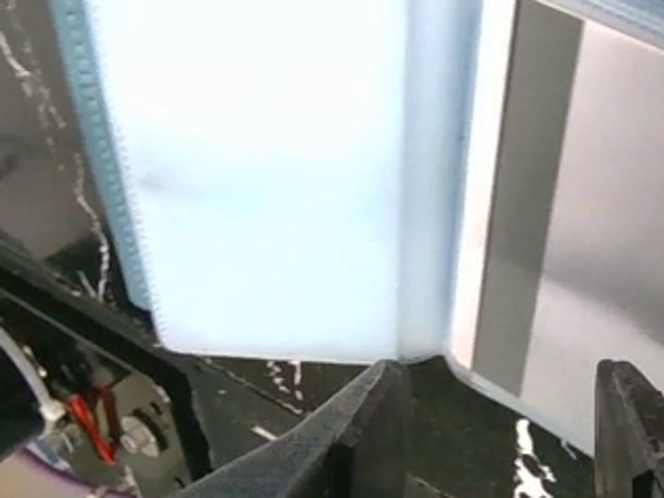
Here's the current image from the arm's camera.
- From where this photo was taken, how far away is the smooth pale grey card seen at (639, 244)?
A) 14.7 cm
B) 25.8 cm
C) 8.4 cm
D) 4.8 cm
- A) 14.7 cm
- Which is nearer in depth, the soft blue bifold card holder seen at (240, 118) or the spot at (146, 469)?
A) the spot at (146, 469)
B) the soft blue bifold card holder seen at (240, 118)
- B) the soft blue bifold card holder seen at (240, 118)
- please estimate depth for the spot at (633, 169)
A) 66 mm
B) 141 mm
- B) 141 mm
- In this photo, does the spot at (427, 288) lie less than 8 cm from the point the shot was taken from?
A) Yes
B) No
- B) No
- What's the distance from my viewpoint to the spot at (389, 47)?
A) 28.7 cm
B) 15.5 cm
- B) 15.5 cm
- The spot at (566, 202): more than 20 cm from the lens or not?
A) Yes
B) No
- B) No
